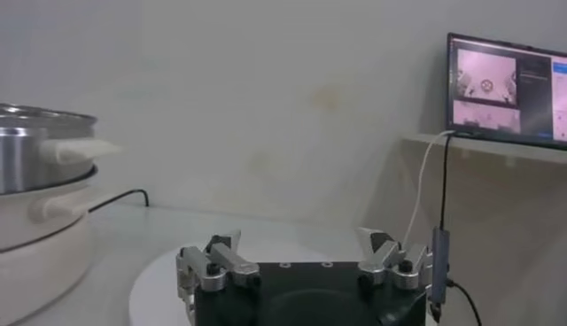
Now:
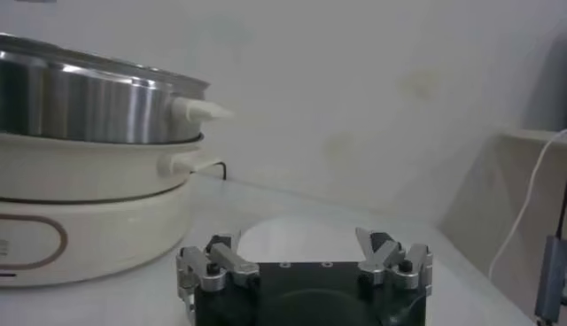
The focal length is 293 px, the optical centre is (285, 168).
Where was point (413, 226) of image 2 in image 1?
[335, 231]
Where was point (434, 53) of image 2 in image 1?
[337, 70]
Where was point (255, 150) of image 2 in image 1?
[177, 173]
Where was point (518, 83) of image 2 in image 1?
[411, 93]
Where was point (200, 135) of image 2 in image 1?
[93, 171]
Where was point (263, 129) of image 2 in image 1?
[183, 152]
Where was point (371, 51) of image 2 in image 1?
[280, 71]
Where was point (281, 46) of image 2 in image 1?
[192, 70]
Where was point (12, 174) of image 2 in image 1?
out of view
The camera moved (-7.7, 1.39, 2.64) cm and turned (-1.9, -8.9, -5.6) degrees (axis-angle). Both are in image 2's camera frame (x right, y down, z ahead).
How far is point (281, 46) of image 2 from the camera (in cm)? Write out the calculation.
Same point in image 1: (192, 70)
Lens distortion: small
With the camera's turn undone = (192, 70) rotated by (1.9, 8.9, 5.6) degrees = (249, 56)
Parallax in x = 249 − 281 = -32 px
Pixels from centre = 249 − 285 = -36 px
Depth = (focal length × move right − pixels from centre × move ahead) ÷ parallax = (293 × (-7.7) − (-36) × 2.64) ÷ (-32) = (-2256.1 − (-95.04)) ÷ (-32) = -2161.06 ÷ (-32) = 67.5 cm
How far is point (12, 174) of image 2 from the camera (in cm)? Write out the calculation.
Same point in image 1: out of view, so can't triangulate
Depth by eye ≈ 23.3 cm
